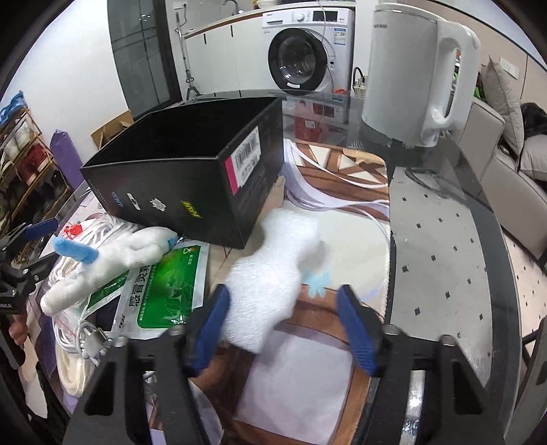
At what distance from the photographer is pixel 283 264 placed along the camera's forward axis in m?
0.12

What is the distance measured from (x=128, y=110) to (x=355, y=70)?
4.723 feet

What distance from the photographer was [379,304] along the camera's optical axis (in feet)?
0.40

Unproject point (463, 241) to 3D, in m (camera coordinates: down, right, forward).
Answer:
(0.019, 0.778, 0.658)

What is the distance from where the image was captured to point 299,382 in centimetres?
9.6

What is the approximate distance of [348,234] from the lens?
156mm

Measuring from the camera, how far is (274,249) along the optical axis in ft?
0.43

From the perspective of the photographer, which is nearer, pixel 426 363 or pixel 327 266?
pixel 426 363

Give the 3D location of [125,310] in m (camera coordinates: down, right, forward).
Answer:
(0.050, -0.107, 0.106)

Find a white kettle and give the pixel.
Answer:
[421, 68]

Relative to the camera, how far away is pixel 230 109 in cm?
17.4

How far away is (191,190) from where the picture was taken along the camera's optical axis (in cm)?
11.2

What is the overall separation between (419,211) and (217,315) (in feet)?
3.02

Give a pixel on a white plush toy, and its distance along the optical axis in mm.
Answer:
(113, 260), 95 mm

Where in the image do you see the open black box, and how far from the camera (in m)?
[191,178], 0.104 m

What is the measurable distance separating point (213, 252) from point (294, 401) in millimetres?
116

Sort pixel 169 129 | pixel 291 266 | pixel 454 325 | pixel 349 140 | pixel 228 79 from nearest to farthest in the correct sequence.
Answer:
pixel 291 266 → pixel 169 129 → pixel 349 140 → pixel 454 325 → pixel 228 79

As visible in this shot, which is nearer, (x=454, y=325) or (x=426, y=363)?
(x=426, y=363)

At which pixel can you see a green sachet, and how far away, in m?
(164,291), 0.119 m

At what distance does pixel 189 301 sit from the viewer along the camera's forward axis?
11.5 cm

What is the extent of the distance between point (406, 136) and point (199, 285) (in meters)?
0.33
